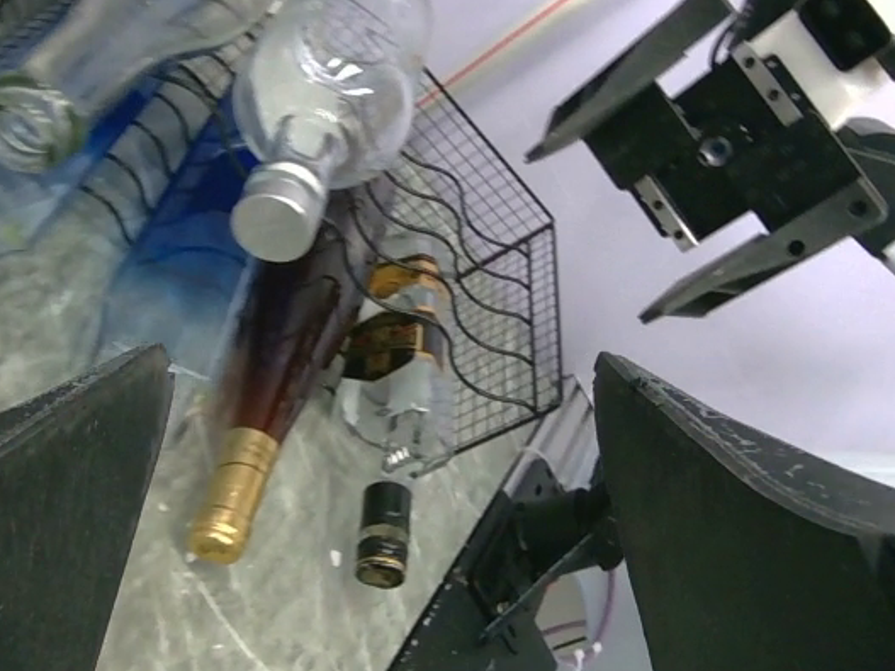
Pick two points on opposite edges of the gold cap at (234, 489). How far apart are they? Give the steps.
True size ≈ 6.5 cm
Edges: (211, 560), (254, 431)
Apparent size = √((254 − 211)² + (560 − 431)²) = 136 px
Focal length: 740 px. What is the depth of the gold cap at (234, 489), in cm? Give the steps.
Distance from the camera = focal length × true size ÷ apparent size = 740 × 6.5 ÷ 136 = 35.4 cm
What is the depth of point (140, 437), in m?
0.133
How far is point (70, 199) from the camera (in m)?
0.417
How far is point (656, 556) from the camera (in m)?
0.110
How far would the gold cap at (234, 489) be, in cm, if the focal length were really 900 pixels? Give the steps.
Distance from the camera = focal length × true size ÷ apparent size = 900 × 6.5 ÷ 136 = 43.0 cm
